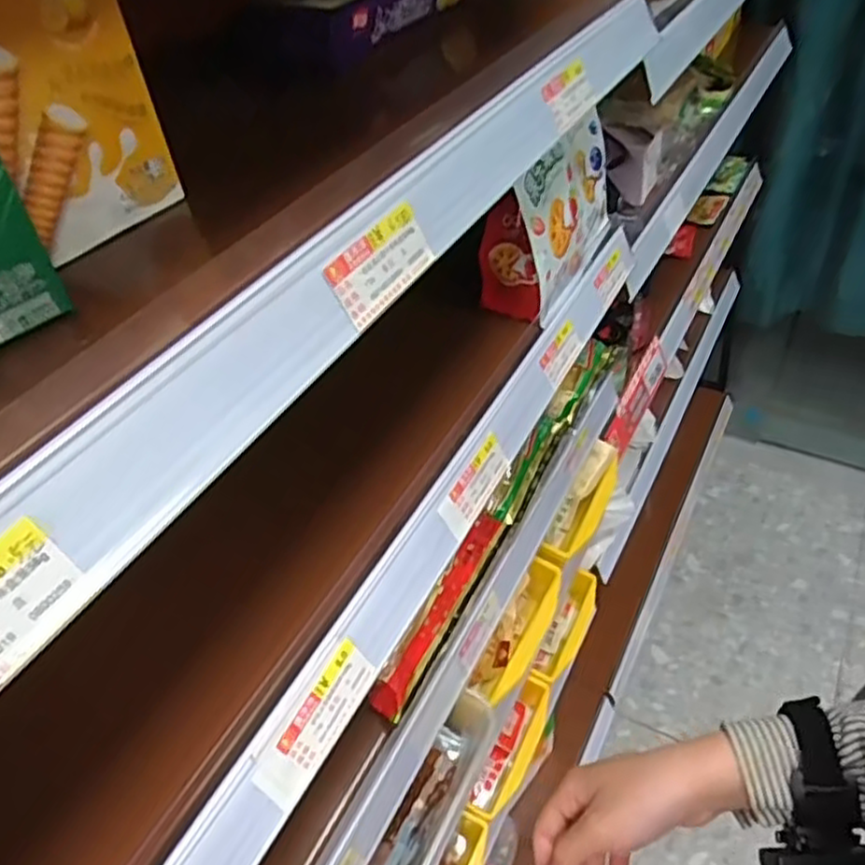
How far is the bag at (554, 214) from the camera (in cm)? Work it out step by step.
Opposite edges: (592, 108), (542, 321)
Physical span ≈ 18.0 cm
Span in the image = √((592 − 542)² + (321 − 108)²) = 219 px
Focal length ≈ 740 px
Distance = focal length × physical span ÷ span in the image = 740 × 18.0 ÷ 219 = 60.8 cm
